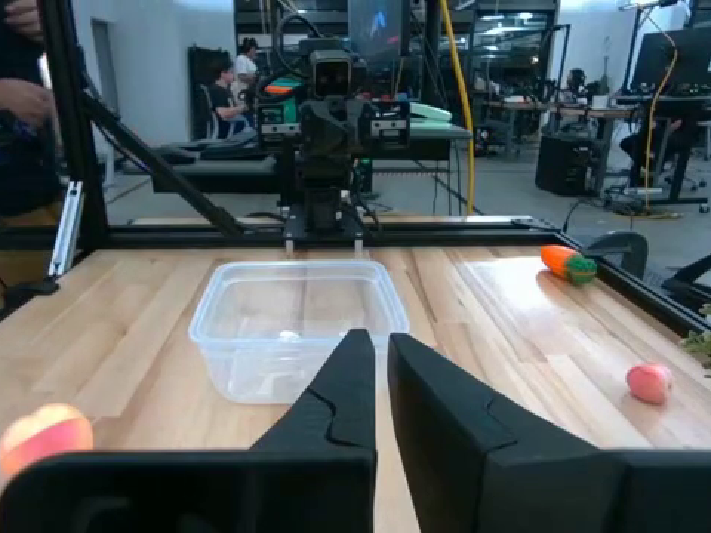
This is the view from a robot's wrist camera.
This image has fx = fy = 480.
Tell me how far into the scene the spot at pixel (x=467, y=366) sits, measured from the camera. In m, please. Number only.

0.45

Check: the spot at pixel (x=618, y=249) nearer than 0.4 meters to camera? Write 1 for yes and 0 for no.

0

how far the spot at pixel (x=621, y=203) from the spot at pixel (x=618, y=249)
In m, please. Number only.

4.79

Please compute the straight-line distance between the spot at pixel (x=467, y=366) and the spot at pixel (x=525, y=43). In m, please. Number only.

5.50

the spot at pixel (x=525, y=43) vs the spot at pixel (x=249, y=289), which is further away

spot at pixel (x=525, y=43)

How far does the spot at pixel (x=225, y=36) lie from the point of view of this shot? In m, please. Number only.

5.38

